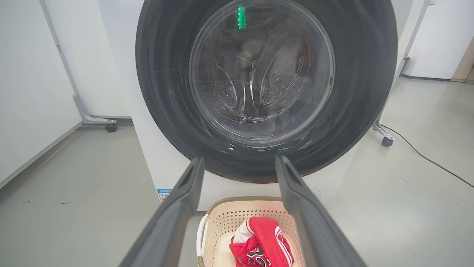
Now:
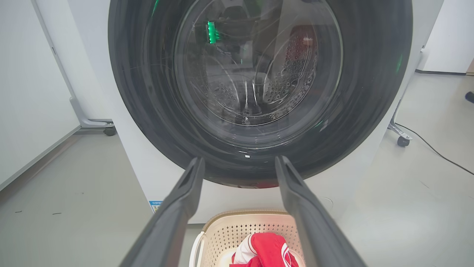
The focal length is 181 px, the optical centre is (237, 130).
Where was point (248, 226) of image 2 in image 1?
[245, 212]
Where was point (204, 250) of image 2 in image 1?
[208, 231]
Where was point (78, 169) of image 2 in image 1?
[82, 163]
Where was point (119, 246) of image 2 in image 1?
[127, 232]
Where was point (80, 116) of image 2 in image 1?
[82, 112]
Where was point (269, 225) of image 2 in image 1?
[264, 211]
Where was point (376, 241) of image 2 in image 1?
[358, 228]
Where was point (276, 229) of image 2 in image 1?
[270, 214]
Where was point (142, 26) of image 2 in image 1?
[165, 37]
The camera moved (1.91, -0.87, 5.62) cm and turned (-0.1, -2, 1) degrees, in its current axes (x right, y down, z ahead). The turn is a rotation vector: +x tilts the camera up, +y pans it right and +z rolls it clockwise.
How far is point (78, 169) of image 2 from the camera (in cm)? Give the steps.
Same point in image 1: (82, 163)
Lens distortion: too large to triangulate
Estimated depth ≈ 73.0 cm
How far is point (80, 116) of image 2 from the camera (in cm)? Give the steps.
Same point in image 1: (82, 112)
Lens distortion: too large to triangulate
Estimated depth ≈ 92.3 cm
